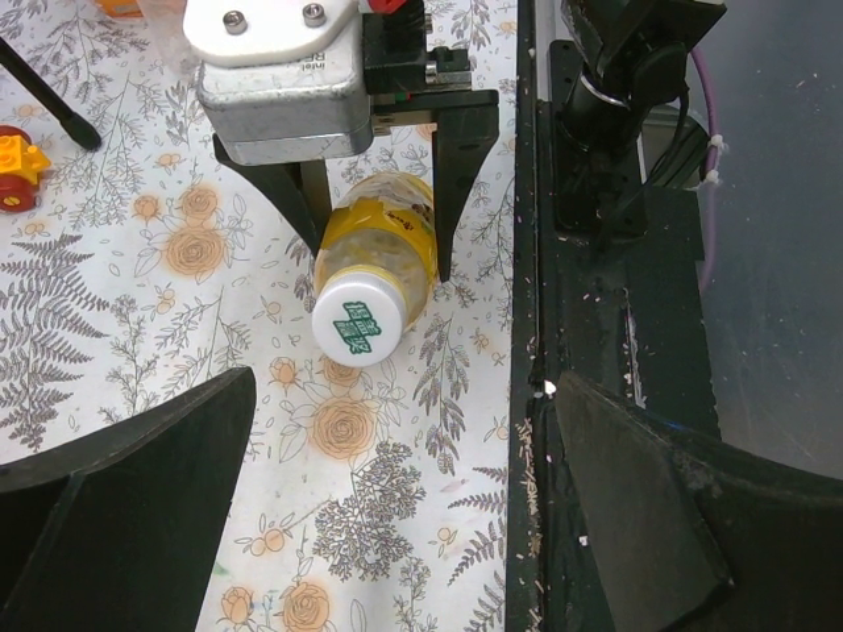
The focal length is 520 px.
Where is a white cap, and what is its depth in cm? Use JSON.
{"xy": [361, 306], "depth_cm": 16.0}
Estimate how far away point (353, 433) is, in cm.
33.3
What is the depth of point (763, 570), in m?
0.064
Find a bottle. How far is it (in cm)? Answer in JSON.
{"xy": [376, 282], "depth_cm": 16.0}
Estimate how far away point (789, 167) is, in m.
0.430
